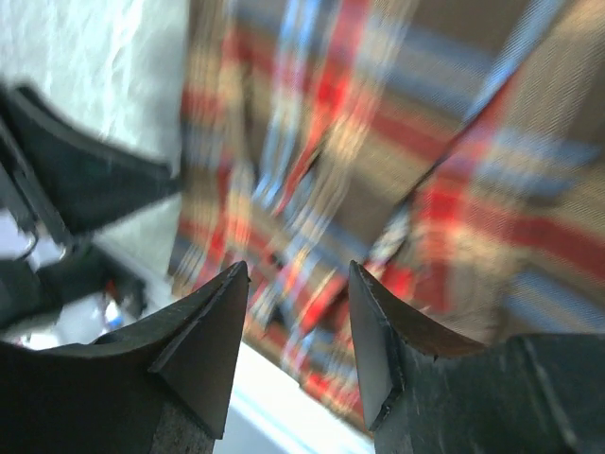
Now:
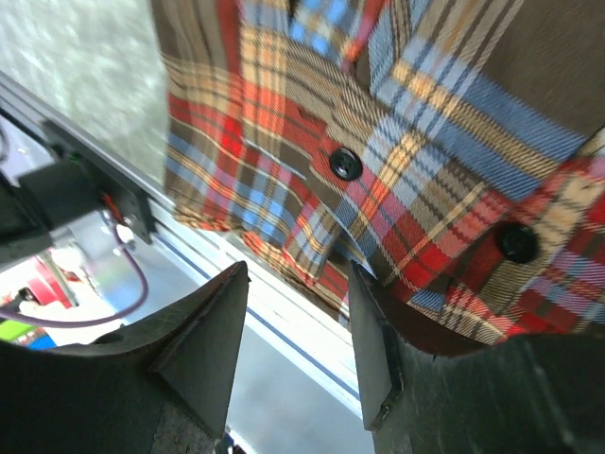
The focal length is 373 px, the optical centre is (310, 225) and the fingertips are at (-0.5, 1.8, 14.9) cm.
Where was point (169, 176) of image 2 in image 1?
[173, 266]
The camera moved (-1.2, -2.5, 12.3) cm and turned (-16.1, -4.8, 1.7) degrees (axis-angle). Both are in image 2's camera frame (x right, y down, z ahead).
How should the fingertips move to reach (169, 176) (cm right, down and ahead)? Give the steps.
Same point in image 1: (173, 266)
Lens distortion: small
With the camera's turn undone = (173, 266) rotated by (16.1, 4.8, -1.7) degrees = (206, 164)
Parallax in x = 206 - 169 = 37 px
Pixels from centre = 206 - 310 = -104 px
Depth = (focal length * move right - pixels from centre * move ahead) / parallax = (373 * (-1.2) - (-104) * 12.3) / 37 = (-447.6 - (-1279.2)) / 37 = 831.6 / 37 = 22.5 cm
Right of the camera = (x - centre x) * depth / focal length = (169 - 310) * 22.5 / 373 = -8.5 cm
Down from the camera = (y - centre y) * depth / focal length = (176 - 225) * 22.5 / 373 = -3.0 cm
From the fingertips = (right, down, depth) - fingertips = (-8.5, -3.0, 22.5) - (-0.5, 1.8, 14.9) = (-8.0, -4.8, 7.6) cm
If I closed now, would that point be between the fingertips? no
